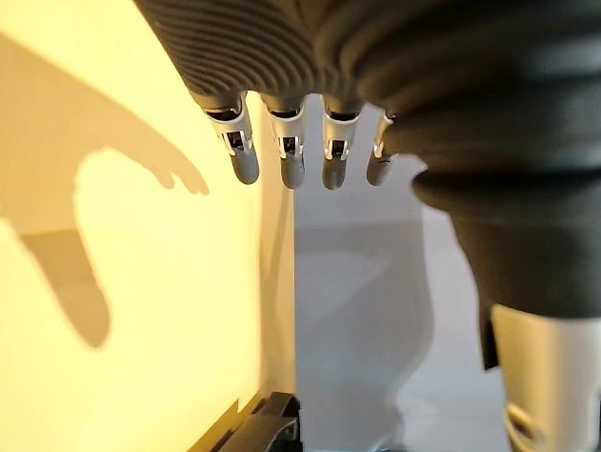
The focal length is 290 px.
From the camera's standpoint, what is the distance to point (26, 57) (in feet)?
0.381

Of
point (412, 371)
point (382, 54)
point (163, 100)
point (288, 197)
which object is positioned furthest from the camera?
point (412, 371)

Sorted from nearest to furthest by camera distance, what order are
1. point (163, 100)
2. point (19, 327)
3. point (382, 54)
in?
point (382, 54), point (19, 327), point (163, 100)

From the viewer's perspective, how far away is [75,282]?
0.134m

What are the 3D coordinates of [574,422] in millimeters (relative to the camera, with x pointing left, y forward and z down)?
(-64, 63, 46)

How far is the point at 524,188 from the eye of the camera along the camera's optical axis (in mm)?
52

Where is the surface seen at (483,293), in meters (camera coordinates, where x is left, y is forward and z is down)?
(-0.046, 0.071, 0.017)

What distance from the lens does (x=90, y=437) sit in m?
0.135

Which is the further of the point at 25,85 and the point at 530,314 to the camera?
the point at 25,85

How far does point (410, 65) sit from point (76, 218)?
14.9 centimetres

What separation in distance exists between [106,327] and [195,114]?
0.504 feet

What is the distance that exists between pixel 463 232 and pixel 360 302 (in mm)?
732

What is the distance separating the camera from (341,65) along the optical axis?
0.217 feet

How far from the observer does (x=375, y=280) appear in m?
0.758

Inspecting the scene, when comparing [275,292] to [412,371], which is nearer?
[275,292]

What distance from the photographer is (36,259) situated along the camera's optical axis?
0.119 m

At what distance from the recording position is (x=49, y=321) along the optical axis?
122 mm

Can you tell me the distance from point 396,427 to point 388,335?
0.229m

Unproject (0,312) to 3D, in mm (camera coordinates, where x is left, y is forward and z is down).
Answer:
(109, 106, 31)

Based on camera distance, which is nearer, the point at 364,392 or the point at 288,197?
the point at 288,197

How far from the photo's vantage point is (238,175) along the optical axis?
0.156m

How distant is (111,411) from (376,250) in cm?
69.0

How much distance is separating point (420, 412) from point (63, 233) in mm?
849
